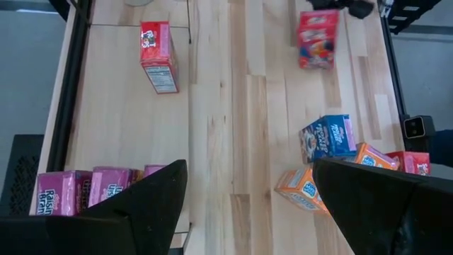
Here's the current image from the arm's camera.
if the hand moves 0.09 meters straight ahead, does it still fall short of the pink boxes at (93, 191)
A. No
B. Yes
B.
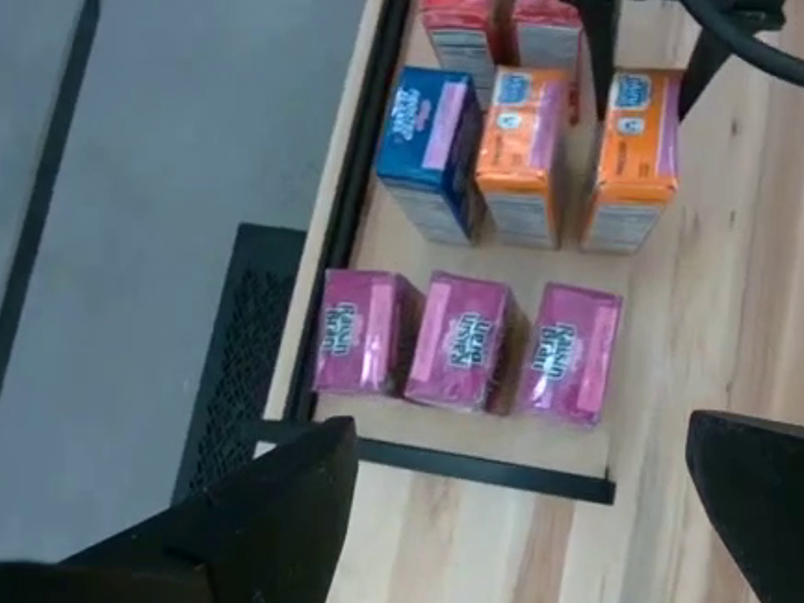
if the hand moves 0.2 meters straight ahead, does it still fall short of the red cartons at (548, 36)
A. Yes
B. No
A.
